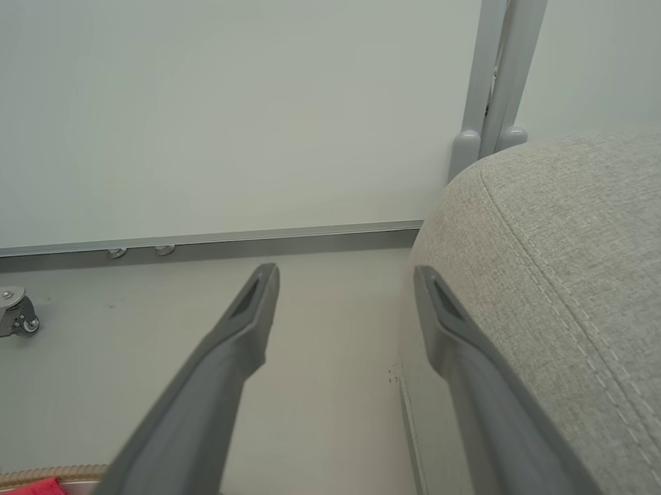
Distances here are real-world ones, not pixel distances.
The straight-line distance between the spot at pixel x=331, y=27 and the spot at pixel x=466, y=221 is 0.345m.
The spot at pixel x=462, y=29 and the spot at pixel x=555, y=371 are 0.452m apart.
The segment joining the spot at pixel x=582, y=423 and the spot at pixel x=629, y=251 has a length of 0.078m.
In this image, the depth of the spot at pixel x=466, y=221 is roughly 0.224m.
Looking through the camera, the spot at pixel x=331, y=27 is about 0.436m away.
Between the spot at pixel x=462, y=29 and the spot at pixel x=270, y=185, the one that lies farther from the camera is the spot at pixel x=270, y=185.
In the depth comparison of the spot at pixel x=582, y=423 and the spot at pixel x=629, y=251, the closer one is the spot at pixel x=582, y=423.
